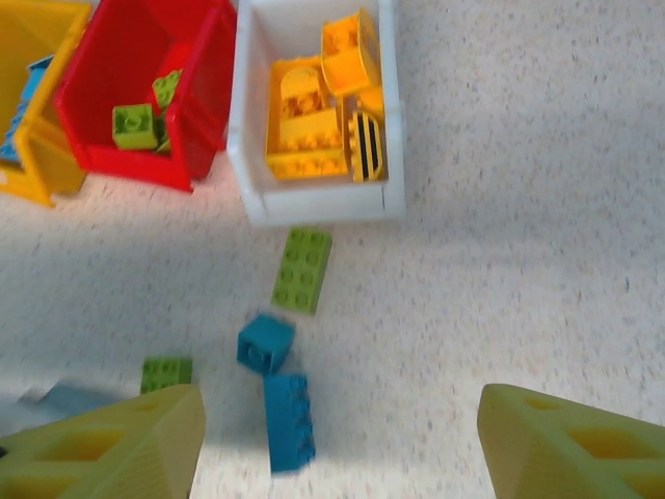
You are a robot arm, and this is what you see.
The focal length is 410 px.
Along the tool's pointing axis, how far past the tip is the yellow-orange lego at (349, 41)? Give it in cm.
That'd be 26.8 centimetres.

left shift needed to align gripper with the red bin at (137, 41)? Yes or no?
yes

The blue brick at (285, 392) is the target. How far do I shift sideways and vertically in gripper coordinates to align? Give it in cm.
Move the gripper 3.5 centimetres left and 13.5 centimetres down.

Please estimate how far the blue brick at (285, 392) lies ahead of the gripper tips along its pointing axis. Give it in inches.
5.4 inches in the pointing direction.

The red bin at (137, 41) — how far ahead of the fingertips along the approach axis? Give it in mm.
Estimated 368 millimetres.

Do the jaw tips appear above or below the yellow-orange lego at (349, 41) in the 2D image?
The jaw tips appear below the yellow-orange lego at (349, 41) in the 2D image.

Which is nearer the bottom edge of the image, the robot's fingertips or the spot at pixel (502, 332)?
The robot's fingertips are nearer the bottom of the image than the spot at pixel (502, 332).

